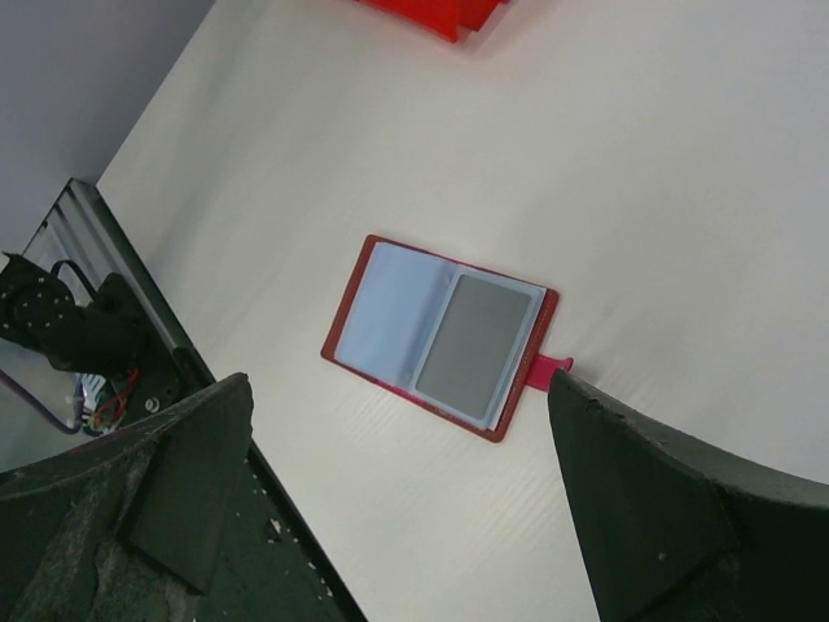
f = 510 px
Width across the card holder near (x=444, y=331), please. Answer in m. Digits only.
0.101
